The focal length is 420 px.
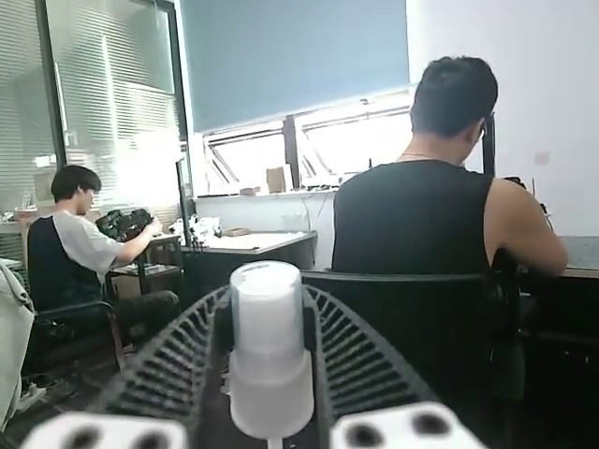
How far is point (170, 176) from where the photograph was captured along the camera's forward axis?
3.276m

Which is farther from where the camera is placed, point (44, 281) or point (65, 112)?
point (65, 112)

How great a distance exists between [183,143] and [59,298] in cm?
169.3

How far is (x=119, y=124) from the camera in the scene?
3.015 m

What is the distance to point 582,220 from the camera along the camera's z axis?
1.815 metres

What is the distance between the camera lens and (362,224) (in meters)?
0.905

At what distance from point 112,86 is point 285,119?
4.214ft

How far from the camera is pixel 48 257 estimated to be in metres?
1.835

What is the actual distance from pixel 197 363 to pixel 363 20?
8.043ft

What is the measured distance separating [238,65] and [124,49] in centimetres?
89.0

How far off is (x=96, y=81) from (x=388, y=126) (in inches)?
78.83

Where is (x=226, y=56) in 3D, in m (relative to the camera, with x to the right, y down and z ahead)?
(-0.448, -1.096, 2.838)

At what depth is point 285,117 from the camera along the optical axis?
267.0 cm

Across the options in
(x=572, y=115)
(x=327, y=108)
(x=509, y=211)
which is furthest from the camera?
(x=327, y=108)

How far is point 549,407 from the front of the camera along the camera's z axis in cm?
139.1

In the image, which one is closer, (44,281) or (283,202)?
(44,281)

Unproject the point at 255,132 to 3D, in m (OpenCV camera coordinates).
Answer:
(-0.257, -0.596, 2.852)

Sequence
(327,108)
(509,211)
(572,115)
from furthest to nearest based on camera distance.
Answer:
(327,108) → (572,115) → (509,211)

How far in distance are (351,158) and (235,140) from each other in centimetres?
91.6

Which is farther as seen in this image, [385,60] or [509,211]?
[385,60]

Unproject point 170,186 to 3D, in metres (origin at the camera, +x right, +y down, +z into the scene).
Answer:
(-0.945, -0.265, 3.278)

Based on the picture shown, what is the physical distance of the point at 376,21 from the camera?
2215 millimetres

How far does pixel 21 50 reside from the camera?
8.580 ft
